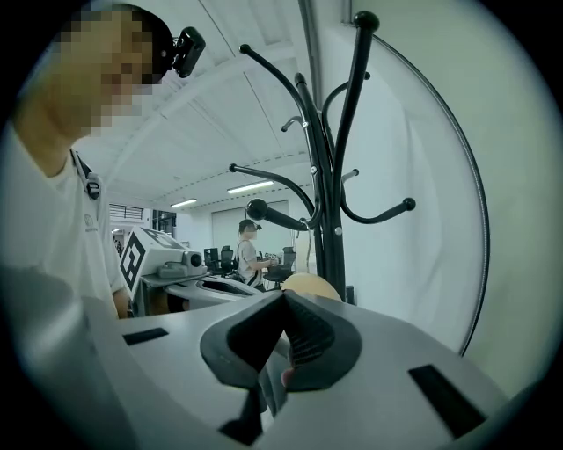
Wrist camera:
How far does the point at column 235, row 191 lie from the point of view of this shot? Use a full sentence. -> From the viewpoint of this photo, the point at column 235, row 191 is 10.1 ft away.
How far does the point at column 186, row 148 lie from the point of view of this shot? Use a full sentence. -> From the viewpoint of this photo, the point at column 186, row 148 is 5.8 ft away.
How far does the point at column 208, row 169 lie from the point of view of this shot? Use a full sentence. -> From the viewpoint of this photo, the point at column 208, row 169 is 8.6 ft away.
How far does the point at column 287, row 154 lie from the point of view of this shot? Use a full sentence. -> From the viewpoint of this photo, the point at column 287, row 154 is 8.1 ft away.
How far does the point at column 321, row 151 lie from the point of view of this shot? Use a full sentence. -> From the viewpoint of this photo, the point at column 321, row 151 is 0.7 ft away.
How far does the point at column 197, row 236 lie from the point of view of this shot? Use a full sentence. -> From the viewpoint of this photo, the point at column 197, row 236 is 15.9 ft away.
